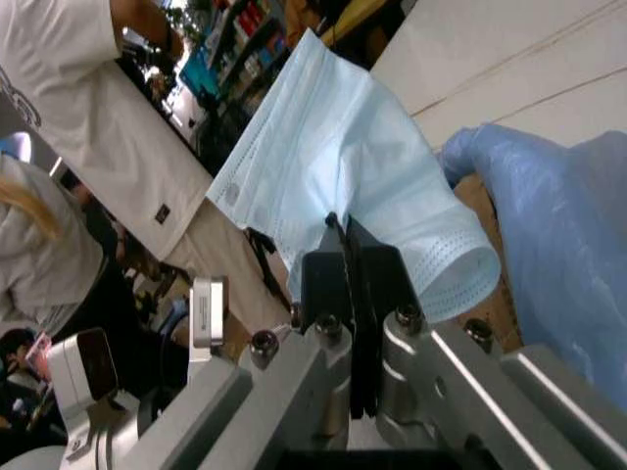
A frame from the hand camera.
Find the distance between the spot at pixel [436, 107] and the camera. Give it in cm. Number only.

39.9

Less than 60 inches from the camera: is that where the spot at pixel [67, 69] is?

Yes

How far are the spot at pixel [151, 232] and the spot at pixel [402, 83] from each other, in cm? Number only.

90.1

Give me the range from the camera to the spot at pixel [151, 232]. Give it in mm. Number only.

1074

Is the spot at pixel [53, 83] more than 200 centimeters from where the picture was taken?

No

